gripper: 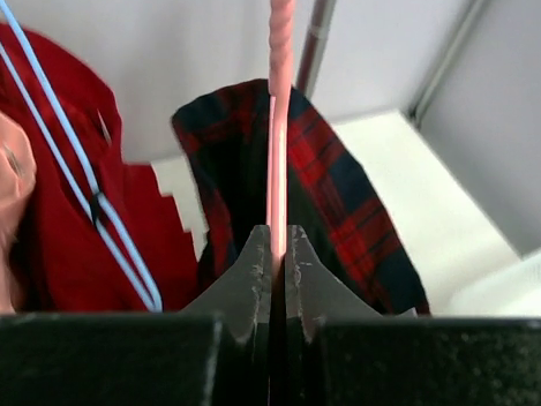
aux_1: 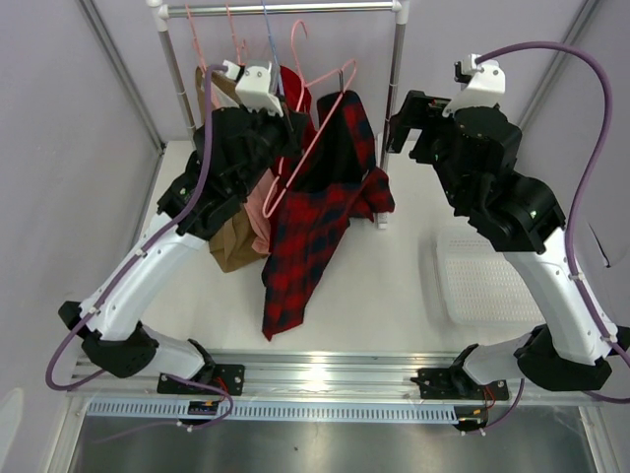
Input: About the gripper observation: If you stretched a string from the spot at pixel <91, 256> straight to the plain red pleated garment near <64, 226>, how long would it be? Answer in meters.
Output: 0.036 meters
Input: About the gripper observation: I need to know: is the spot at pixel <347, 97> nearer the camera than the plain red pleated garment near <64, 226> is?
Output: nope
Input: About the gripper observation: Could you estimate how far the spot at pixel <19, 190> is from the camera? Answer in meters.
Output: 0.361 meters
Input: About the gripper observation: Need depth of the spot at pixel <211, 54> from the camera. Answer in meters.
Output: 0.640 meters
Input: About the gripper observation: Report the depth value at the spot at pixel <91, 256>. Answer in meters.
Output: 0.373 meters
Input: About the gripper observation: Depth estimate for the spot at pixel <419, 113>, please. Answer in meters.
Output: 0.982 meters
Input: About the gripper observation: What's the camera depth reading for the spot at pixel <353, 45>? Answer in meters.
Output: 0.754 meters
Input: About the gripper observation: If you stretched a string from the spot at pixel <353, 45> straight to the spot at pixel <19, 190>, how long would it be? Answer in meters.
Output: 0.582 meters
